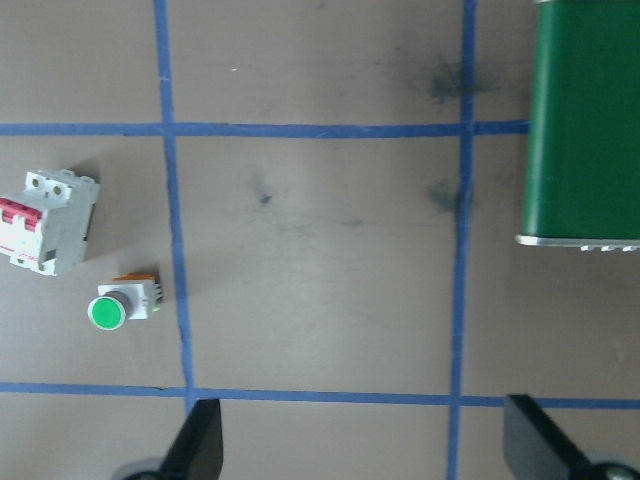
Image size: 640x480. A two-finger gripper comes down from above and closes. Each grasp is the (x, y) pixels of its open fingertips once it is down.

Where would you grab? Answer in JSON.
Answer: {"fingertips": [[99, 269], [147, 331]]}

